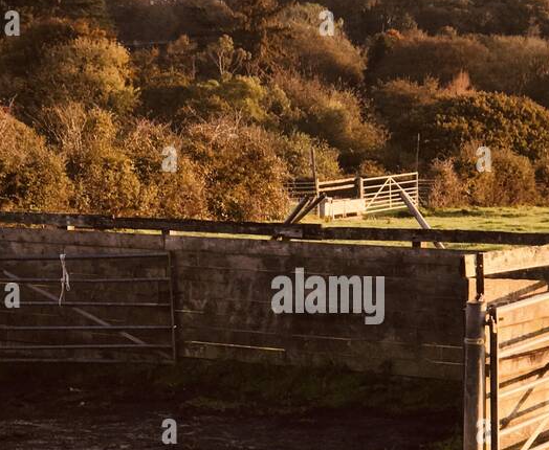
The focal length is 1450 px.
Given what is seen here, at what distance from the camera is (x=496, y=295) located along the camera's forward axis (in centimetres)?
1527

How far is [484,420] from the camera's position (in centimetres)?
1104

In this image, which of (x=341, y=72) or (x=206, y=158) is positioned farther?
(x=341, y=72)

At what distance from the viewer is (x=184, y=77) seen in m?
50.8

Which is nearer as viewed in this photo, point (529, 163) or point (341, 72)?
point (529, 163)

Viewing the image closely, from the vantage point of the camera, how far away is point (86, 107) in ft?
144

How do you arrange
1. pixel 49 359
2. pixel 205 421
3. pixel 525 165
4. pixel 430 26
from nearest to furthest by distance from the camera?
pixel 205 421 < pixel 49 359 < pixel 525 165 < pixel 430 26

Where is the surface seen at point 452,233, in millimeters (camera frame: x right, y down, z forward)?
(2144, 106, 17485)

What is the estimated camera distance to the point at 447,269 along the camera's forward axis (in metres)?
15.7

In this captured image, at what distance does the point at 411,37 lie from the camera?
66.9 metres

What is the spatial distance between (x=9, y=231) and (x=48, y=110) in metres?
23.5

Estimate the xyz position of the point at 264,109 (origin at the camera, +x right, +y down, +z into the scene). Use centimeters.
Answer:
(-33, -396, 5043)

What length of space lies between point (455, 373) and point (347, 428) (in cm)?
165

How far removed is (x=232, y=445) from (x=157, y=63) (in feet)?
148

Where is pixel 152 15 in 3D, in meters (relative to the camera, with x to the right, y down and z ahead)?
(-6.24, -10.73, 75.88)

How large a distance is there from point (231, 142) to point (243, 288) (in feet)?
63.0

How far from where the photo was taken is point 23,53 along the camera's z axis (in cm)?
5009

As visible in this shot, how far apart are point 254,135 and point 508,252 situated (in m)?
25.5

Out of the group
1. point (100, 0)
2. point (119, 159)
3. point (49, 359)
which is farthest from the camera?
point (100, 0)

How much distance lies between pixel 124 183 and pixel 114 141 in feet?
26.8

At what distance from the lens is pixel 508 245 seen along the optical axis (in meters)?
18.8

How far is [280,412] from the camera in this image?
15.6m

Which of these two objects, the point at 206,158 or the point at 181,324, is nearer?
the point at 181,324
